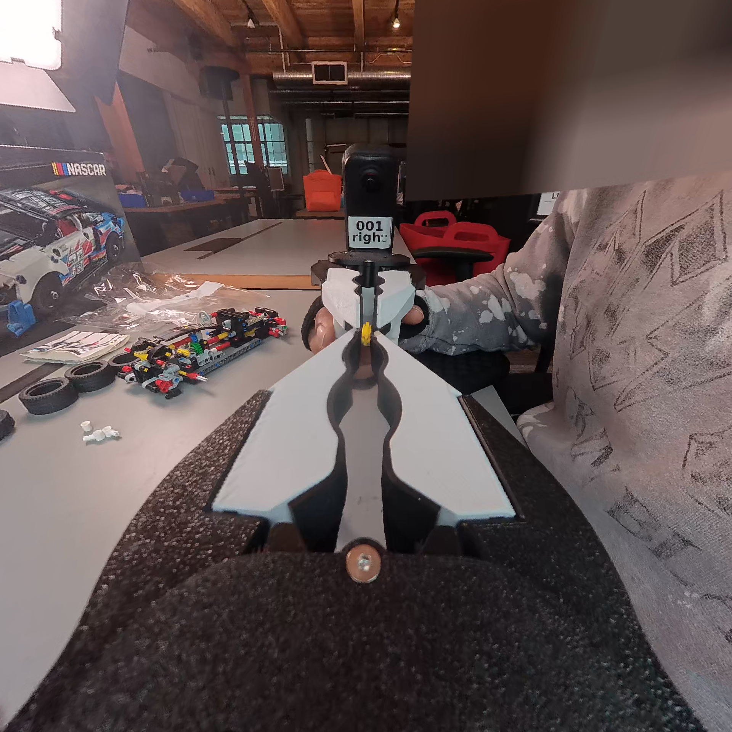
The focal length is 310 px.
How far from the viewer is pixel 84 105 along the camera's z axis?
530mm

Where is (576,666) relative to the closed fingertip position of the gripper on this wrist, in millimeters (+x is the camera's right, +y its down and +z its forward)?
(28, 55, -111)

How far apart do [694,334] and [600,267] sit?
0.099m

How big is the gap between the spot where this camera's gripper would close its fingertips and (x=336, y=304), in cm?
4.7

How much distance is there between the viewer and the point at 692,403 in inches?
6.03

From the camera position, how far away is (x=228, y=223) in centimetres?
354.9

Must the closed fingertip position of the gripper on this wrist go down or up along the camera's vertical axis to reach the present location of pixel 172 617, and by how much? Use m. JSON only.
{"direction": "down", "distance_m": 0.052}

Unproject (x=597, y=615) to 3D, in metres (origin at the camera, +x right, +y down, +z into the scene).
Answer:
(0.037, 0.040, 0.049)

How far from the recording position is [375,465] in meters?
0.278

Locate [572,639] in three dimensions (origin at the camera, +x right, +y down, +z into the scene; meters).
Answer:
(0.029, 0.039, 0.044)

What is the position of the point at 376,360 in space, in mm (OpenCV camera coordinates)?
(4, -2, 121)

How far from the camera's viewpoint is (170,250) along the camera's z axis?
3.081 ft

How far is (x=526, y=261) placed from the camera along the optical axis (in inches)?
14.97

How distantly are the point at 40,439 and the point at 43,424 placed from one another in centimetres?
2.6

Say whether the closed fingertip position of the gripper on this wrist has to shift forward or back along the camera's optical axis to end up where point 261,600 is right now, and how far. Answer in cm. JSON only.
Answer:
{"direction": "back", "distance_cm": 10.5}

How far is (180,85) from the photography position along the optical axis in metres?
4.537

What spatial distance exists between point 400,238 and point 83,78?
88.1 centimetres

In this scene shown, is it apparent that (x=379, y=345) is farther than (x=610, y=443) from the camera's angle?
No

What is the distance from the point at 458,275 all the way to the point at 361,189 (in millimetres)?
777

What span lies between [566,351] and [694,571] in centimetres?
16.5

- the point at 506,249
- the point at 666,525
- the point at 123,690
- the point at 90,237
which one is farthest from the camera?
the point at 506,249

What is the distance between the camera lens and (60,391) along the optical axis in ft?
1.108

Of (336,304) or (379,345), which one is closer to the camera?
(379,345)

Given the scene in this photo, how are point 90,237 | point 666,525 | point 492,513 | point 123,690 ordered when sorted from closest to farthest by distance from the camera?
1. point 123,690
2. point 492,513
3. point 666,525
4. point 90,237

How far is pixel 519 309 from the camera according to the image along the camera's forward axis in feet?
1.290

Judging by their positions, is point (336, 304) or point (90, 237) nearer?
point (336, 304)

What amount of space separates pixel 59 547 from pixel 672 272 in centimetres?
43.5
